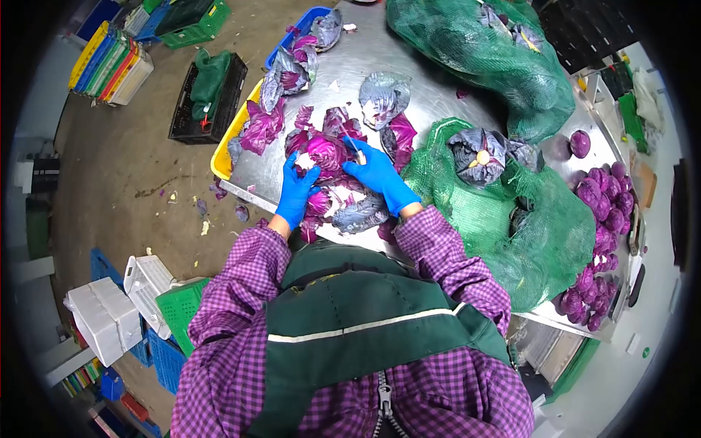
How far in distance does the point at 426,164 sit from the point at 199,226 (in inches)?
57.79

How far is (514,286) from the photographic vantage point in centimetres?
41.2

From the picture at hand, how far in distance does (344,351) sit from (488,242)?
0.467m

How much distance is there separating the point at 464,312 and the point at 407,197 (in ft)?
0.768

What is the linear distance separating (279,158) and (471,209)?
517mm

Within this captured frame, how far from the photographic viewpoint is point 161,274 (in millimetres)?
1238

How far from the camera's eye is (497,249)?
0.457 meters

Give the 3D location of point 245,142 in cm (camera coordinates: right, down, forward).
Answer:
(-26.2, -18.8, 51.0)

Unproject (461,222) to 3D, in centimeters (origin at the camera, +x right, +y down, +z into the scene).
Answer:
(29.2, 1.8, 52.5)

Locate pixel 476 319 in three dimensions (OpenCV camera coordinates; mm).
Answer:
(134, 107, 186)

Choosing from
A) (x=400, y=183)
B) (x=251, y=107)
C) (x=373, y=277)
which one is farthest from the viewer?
(x=251, y=107)

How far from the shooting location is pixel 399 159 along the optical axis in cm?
51.8

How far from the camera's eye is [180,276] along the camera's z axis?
1.346 m

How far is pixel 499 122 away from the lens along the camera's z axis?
0.535 metres

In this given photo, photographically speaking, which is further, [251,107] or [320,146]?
[251,107]

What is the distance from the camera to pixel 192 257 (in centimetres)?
133.0

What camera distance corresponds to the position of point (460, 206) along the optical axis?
530mm

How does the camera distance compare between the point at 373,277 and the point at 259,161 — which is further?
the point at 259,161

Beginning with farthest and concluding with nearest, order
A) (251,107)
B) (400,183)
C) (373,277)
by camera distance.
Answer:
(251,107) > (400,183) > (373,277)

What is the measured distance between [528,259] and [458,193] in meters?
0.273

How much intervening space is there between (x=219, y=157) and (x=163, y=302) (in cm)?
92.3

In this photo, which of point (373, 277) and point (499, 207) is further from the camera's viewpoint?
point (499, 207)

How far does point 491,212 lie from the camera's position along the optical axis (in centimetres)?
53.4
